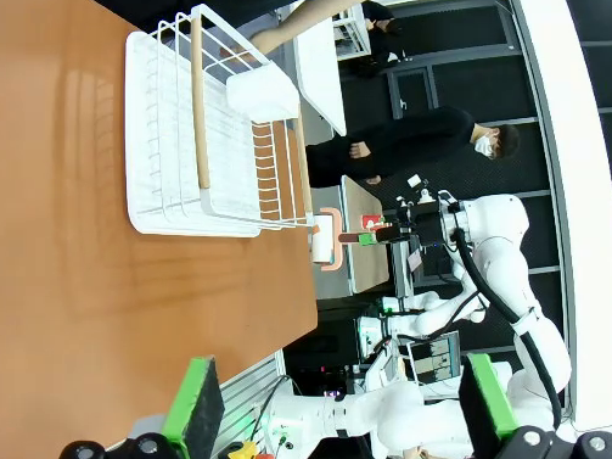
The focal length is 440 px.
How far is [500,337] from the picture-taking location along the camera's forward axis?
3458mm

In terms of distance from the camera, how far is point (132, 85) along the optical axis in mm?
604

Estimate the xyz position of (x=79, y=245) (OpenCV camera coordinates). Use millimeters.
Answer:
(-269, 17, 477)

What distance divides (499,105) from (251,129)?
11.316 feet

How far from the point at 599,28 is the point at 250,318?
4.255 m

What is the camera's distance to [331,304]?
92.41 inches

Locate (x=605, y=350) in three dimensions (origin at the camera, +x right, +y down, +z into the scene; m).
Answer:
(2.676, 1.073, 3.214)

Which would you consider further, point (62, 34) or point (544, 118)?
point (544, 118)

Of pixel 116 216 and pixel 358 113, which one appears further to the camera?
pixel 358 113

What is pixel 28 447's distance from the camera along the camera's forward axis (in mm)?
340

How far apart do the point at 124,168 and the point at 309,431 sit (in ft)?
2.668

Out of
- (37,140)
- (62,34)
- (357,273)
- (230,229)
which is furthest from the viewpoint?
(357,273)

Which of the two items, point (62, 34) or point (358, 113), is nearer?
point (62, 34)

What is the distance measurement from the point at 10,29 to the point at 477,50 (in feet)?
13.828

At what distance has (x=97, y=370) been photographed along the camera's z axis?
1.533 feet

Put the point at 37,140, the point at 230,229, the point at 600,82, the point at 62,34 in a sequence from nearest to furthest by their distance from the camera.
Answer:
the point at 37,140 → the point at 62,34 → the point at 230,229 → the point at 600,82

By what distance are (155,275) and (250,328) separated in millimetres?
307

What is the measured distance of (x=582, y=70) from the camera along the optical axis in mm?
3247

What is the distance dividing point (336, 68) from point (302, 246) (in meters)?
0.972

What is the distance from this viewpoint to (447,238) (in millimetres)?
862

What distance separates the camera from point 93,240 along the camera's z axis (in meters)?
0.500

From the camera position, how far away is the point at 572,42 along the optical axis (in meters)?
3.262

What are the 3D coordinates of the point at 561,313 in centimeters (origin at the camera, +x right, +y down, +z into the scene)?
(235.8, 77.0, 355.8)
